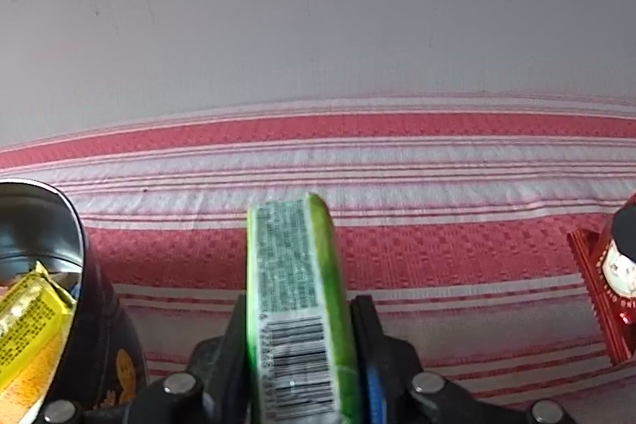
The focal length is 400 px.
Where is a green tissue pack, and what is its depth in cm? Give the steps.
Location: (299, 316)
Edge pixels: (245, 320), (350, 313)
Size in the image = sqrt((350 - 245)**2 + (320 - 313)**2) = 105 px
Real size ~ 2.7 cm
Depth = focal length * real size / size in the image = 400 * 2.7 / 105 = 10.3 cm
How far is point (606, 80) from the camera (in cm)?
37.0
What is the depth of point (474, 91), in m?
0.40
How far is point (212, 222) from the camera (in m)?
0.26
